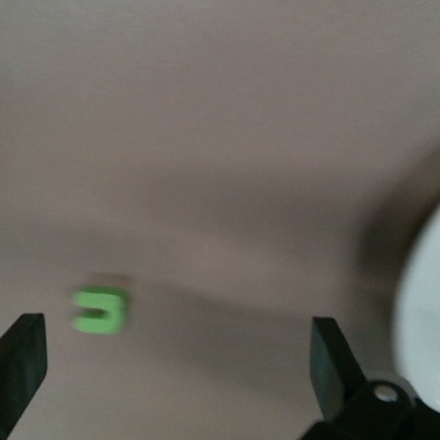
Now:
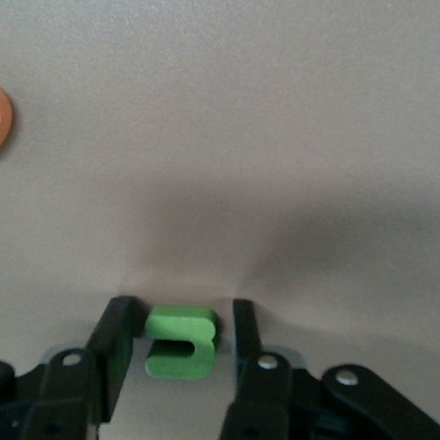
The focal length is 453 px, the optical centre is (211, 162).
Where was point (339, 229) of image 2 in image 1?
[205, 238]
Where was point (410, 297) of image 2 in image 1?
[252, 283]
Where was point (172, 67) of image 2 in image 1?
[96, 132]
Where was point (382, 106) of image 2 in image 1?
[231, 161]
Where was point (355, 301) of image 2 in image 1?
[217, 285]
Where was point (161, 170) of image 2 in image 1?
[89, 198]
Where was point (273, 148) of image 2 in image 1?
[162, 186]
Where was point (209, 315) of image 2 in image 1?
[119, 293]
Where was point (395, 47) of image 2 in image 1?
[239, 124]
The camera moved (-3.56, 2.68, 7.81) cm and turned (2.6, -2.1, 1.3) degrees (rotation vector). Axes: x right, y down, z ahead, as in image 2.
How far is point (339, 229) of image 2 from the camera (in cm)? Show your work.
Match in image 1: (205, 238)
Lens distortion: small
Without the rotation = (205, 238) rotated by (-2.6, 2.1, -1.3) degrees = (224, 259)
Parallax in x = 224 − 339 = -115 px
Pixels from centre = 224 − 211 = 13 px
Depth = (focal length × move right − pixels from centre × move ahead) ÷ parallax = (453 × (-3.56) − 13 × 7.81) ÷ (-115) = (-1612.68 − 101.53) ÷ (-115) = -1714.21 ÷ (-115) = 14.9 cm
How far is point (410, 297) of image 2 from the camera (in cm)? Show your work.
Match in image 1: (252, 283)
Lens distortion: small
Without the rotation = (252, 283) rotated by (-2.6, 2.1, -1.3) degrees = (272, 305)
Parallax in x = 272 − 410 = -138 px
Pixels from centre = 272 − 211 = 61 px
Depth = (focal length × move right − pixels from centre × move ahead) ÷ parallax = (453 × (-3.56) − 61 × 7.81) ÷ (-138) = (-1612.68 − 476.41) ÷ (-138) = -2089.09 ÷ (-138) = 15.1 cm
